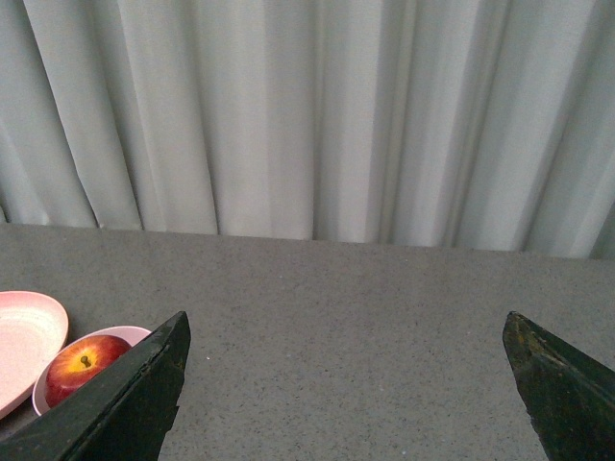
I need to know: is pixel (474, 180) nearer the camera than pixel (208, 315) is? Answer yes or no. No
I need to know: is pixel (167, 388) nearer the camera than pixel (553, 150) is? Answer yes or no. Yes
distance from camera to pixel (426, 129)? 60.5 centimetres
